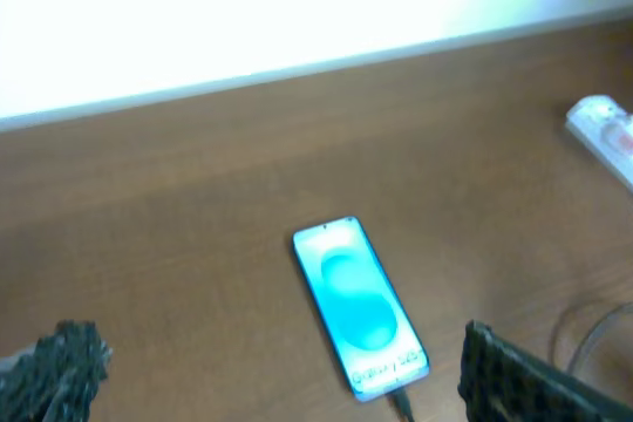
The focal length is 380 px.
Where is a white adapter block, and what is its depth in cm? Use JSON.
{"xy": [623, 136], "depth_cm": 46.5}
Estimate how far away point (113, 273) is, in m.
0.356
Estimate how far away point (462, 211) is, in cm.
43.4
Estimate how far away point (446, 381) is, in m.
0.334
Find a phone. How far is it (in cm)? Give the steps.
Position in the image: (375, 340)
Opposite edges: (326, 223), (396, 388)
Span in the image = sqrt((396 - 326)^2 + (388 - 223)^2) = 179 px
True span ≈ 16.5 cm
Distance = focal length * true span / span in the image = 380 * 16.5 / 179 = 35.0 cm
